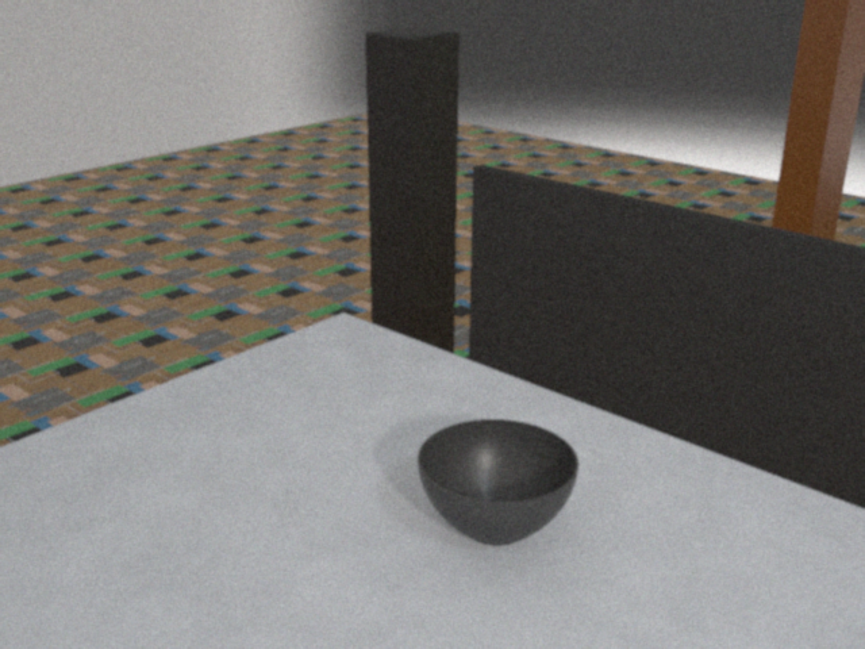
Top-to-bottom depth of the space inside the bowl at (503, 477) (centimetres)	6
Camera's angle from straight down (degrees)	67
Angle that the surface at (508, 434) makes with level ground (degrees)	79
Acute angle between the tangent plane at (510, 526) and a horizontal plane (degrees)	66
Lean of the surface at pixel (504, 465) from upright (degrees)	33
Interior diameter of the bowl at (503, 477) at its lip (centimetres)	13
